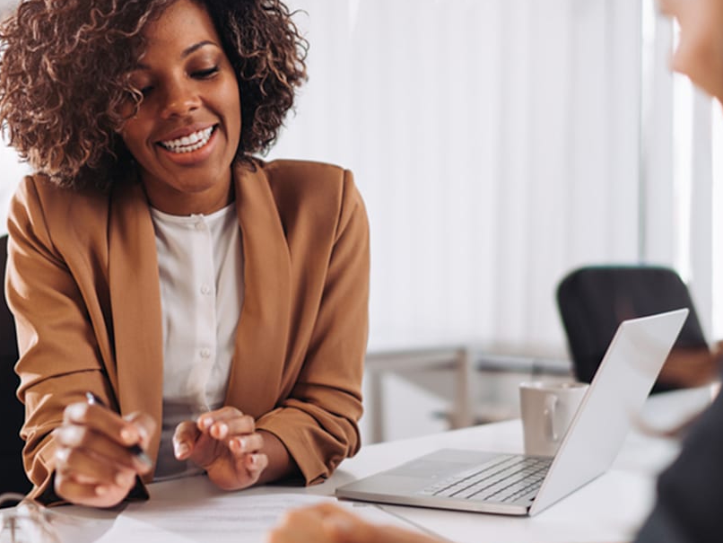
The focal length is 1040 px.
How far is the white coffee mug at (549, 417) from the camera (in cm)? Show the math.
Edge pixels: (552, 379), (552, 456)
Actual size: about 10.0 cm
Size in pixels = 456 - 379 = 77 px
Distance from the camera = focal length * actual size / size in pixels = 1040 * 10.0 / 77 = 135.1 cm
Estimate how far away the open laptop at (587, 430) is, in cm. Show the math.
Edge pixels: (360, 502), (689, 313)
Actual size: about 41.2 cm
Size in pixels = sqrt((689 - 360)^2 + (502 - 313)^2) = 379 px
Distance from the camera = focal length * actual size / size in pixels = 1040 * 41.2 / 379 = 113.1 cm
